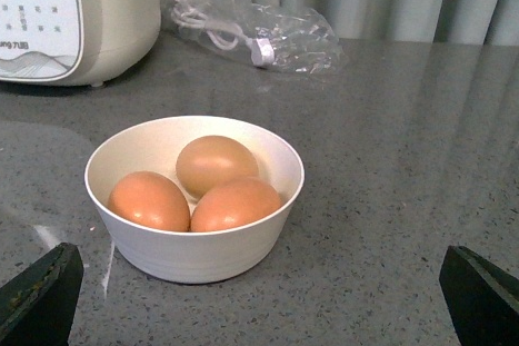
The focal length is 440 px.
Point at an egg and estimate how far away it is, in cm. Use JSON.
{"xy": [143, 197], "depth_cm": 22.8}
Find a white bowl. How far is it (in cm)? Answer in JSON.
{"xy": [178, 257], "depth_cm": 20.8}
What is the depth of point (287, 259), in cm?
24.9
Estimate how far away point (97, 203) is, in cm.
21.2
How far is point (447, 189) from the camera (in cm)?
31.2
